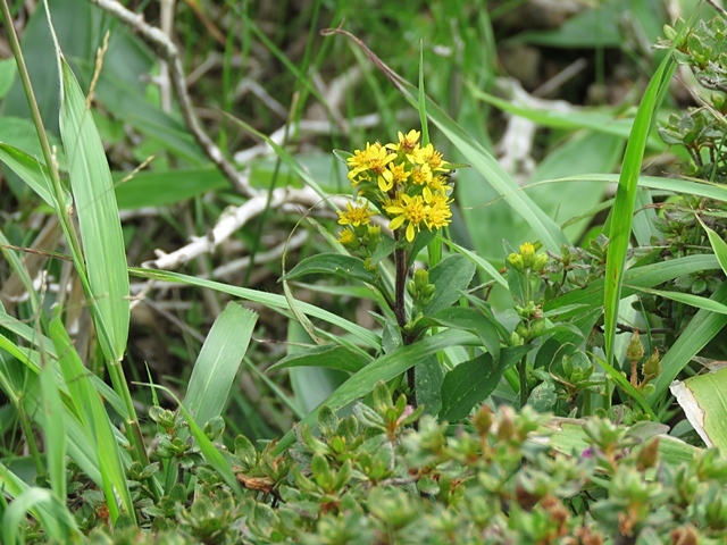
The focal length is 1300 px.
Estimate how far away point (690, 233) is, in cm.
54.6
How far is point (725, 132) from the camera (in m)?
0.540
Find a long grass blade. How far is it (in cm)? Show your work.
Position in the image: (219, 362)
Edge pixels: (195, 421), (241, 305)
Apparent span = √((241 − 195)² + (421 − 305)²) = 125 px
Real span ≈ 5.2 cm
Depth = focal length × real span ÷ apparent span = 1300 × 5.2 ÷ 125 = 54.1 cm
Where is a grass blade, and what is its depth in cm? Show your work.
Position in the image: (97, 217)
Edge pixels: (63, 60), (119, 358)
Apparent span = √((119 − 63)² + (358 − 60)²) = 303 px
Real span ≈ 12.1 cm
Depth = focal length × real span ÷ apparent span = 1300 × 12.1 ÷ 303 = 51.9 cm
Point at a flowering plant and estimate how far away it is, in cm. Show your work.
Position in the image: (398, 189)
Edge pixels: (339, 219), (448, 164)
Apparent span = √((448 − 339)² + (219 − 164)²) = 122 px
Real span ≈ 4.5 cm
Depth = focal length × real span ÷ apparent span = 1300 × 4.5 ÷ 122 = 48.0 cm
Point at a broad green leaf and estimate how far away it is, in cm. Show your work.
Position in the image: (627, 195)
Edge pixels: (607, 359), (695, 11)
Apparent span = √((695 − 607)² + (359 − 11)²) = 359 px
Real span ≈ 13.9 cm
Depth = focal length × real span ÷ apparent span = 1300 × 13.9 ÷ 359 = 50.3 cm
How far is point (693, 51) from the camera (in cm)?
54.0
